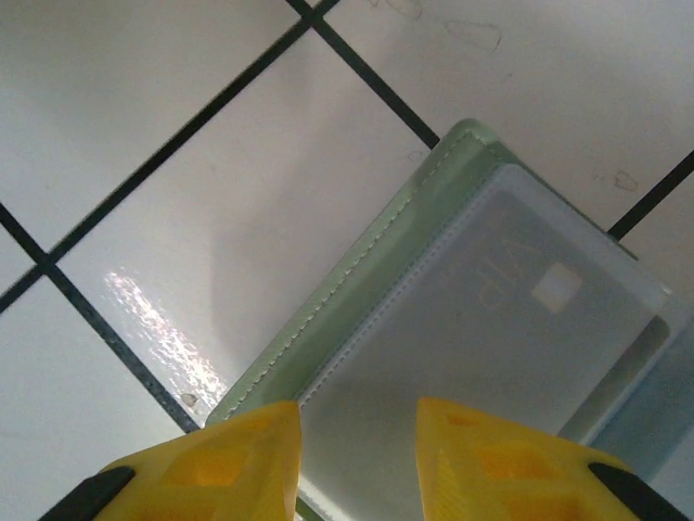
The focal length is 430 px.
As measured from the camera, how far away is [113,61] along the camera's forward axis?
11.9cm

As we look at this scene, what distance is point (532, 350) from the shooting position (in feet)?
0.33

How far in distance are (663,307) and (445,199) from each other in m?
0.06

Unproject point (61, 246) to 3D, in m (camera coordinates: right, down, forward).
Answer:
(-0.078, -0.005, 0.116)

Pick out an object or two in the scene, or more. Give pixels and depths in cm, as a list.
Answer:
- credit card [510, 325]: 10.2 cm

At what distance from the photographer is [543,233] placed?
0.338 feet

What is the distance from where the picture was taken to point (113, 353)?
0.376ft

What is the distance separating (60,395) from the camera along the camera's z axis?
0.11 metres

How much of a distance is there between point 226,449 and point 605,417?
87 mm

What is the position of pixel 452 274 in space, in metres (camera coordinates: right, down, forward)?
(0.026, 0.002, 0.104)

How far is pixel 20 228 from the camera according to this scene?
11.7 centimetres

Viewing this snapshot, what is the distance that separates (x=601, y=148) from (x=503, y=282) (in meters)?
0.05

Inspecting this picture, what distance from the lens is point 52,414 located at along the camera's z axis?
114 mm

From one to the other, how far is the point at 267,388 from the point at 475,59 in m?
0.10

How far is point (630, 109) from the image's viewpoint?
114 mm
